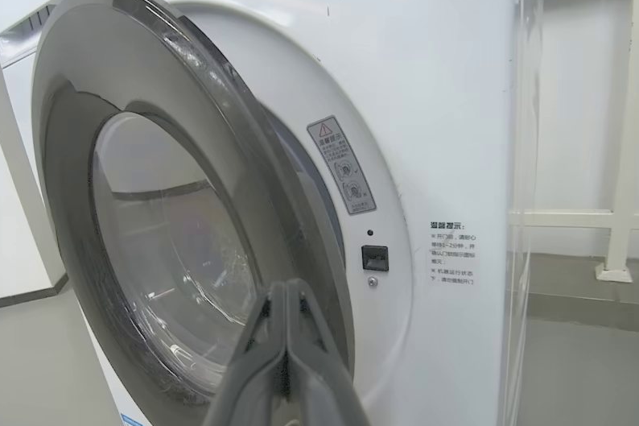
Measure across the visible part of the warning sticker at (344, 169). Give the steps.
Real size ≈ 8.0 cm
Edges: (320, 121), (365, 211)
Apparent size = √((365 - 320)² + (211 - 121)²) = 101 px
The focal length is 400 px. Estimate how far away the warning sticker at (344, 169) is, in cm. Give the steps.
Distance = focal length · real size / apparent size = 400 · 8.0 / 101 = 31.7 cm
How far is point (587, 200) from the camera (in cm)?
95.2
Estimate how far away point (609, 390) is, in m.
0.71
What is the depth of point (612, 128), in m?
0.88
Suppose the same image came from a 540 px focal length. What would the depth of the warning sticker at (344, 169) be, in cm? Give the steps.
Distance = focal length · real size / apparent size = 540 · 8.0 / 101 = 42.8 cm
